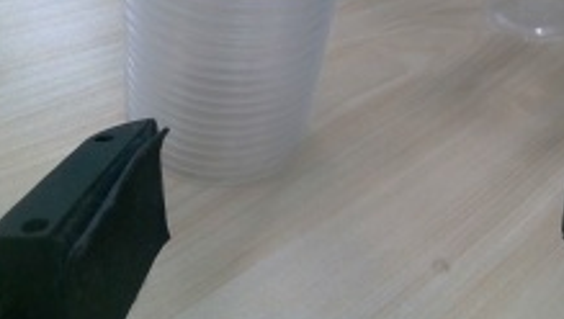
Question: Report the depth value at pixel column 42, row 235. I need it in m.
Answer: Roughly 0.066 m.

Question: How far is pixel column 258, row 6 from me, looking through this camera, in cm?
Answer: 15.6 cm, roughly.

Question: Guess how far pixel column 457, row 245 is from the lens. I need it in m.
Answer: 0.203 m from the camera.

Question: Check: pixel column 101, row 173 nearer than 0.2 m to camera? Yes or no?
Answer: yes

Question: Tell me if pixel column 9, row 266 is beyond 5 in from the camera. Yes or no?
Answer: no

